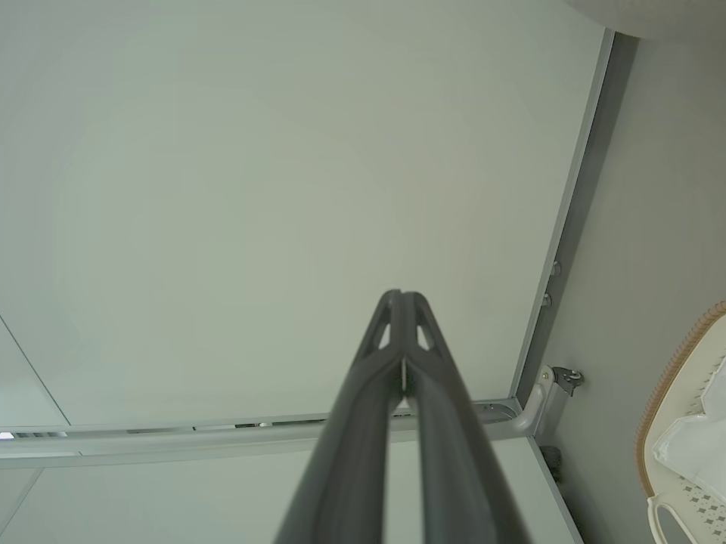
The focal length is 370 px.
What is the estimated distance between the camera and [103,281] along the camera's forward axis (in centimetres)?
75.7

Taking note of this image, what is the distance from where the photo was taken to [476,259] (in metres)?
0.768

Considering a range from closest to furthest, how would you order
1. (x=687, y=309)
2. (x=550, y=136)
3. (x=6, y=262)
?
(x=687, y=309) < (x=550, y=136) < (x=6, y=262)

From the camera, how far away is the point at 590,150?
70.6cm

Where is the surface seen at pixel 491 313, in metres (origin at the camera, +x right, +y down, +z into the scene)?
(0.300, 0.098, 0.842)

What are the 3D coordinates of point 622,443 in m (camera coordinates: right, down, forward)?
(0.484, 0.322, 0.650)

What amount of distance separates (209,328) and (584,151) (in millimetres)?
832

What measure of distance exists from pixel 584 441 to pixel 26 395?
4.124 feet

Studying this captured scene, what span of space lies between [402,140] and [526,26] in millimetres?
260

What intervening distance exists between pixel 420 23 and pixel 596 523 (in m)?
1.011

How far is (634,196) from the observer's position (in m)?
0.609

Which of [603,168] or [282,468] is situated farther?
[282,468]

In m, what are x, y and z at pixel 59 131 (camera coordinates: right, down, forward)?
(-0.487, -0.226, 0.613)

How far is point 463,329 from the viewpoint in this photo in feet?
2.835

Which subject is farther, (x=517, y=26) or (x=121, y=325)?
(x=121, y=325)

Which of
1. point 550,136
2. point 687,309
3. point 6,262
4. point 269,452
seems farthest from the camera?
point 269,452

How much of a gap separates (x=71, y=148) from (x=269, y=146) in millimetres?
320

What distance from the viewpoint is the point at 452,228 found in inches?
28.75

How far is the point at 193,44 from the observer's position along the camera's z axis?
0.563m

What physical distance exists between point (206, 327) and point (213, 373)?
0.450 feet

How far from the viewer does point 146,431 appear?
0.981 m

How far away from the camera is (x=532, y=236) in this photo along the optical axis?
74.1cm

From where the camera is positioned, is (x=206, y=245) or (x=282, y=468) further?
(x=282, y=468)
